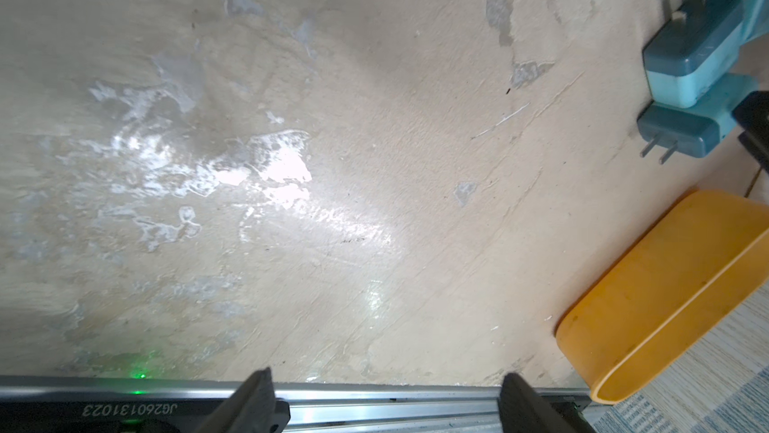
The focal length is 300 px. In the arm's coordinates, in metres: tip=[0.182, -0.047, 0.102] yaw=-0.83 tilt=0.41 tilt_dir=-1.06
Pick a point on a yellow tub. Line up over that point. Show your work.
Yellow tub: pixel (724, 240)
Spot straight below the gripper: (329, 229)
Error right in the picture ≈ 0.339 m
Error up in the picture ≈ -0.068 m
Picture right, in the arm's axes = (cos(yaw), sin(yaw)) = (cos(-0.83), sin(-0.83)) = (0.675, -0.738)
Picture up, in the arm's axes = (-sin(yaw), cos(yaw)) = (0.738, 0.675)
Move = error right · picture right + error up · picture up = 0.339 · (0.675, -0.738) + (-0.068) · (0.738, 0.675) = (0.179, -0.296) m
Goal = tip + move = (0.182, -0.047) + (0.179, -0.296) = (0.361, -0.343) m
Distance to move = √(0.179² + (-0.296)²) = 0.346 m
Lined up to begin with (within 0.02 m)? 0.346 ≥ 0.02, so no
